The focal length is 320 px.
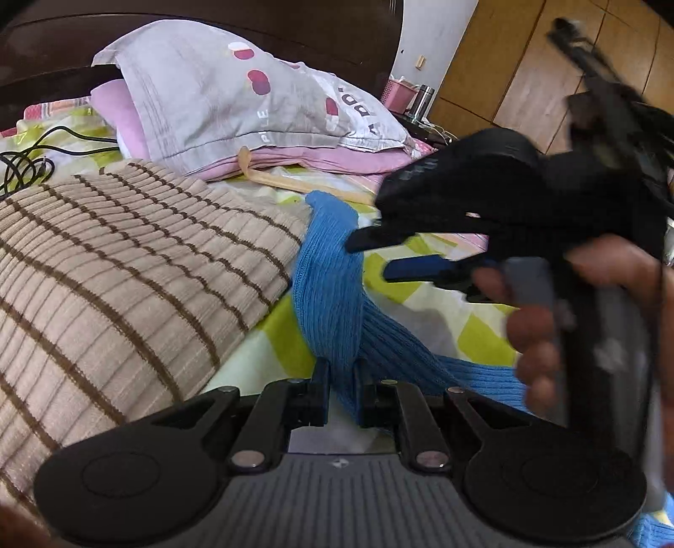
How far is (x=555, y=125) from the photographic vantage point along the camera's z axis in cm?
144.9

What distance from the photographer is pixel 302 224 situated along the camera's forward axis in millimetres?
220

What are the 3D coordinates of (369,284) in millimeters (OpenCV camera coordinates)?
(24, -7, 258)

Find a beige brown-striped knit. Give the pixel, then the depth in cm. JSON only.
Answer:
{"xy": [126, 269], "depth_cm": 12.0}

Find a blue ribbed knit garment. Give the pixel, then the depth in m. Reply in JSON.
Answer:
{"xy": [329, 278], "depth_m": 0.194}

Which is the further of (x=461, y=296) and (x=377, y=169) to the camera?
(x=377, y=169)

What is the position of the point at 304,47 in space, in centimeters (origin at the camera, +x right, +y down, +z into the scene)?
(-10.2, -70.8, 70.2)

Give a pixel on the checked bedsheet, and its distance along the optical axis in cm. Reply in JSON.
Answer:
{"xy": [421, 304], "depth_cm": 25.7}

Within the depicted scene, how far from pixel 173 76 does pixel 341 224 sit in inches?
10.25

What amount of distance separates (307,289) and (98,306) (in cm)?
11.9

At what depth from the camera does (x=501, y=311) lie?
0.997 ft

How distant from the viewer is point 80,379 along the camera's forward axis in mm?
79

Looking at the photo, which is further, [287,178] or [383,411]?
[287,178]

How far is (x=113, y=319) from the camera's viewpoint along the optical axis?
0.319ft

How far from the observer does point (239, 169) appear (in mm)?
313

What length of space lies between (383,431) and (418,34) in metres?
1.839

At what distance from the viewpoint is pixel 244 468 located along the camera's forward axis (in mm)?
56

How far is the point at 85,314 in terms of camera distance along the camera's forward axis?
92mm

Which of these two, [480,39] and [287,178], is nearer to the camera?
[287,178]
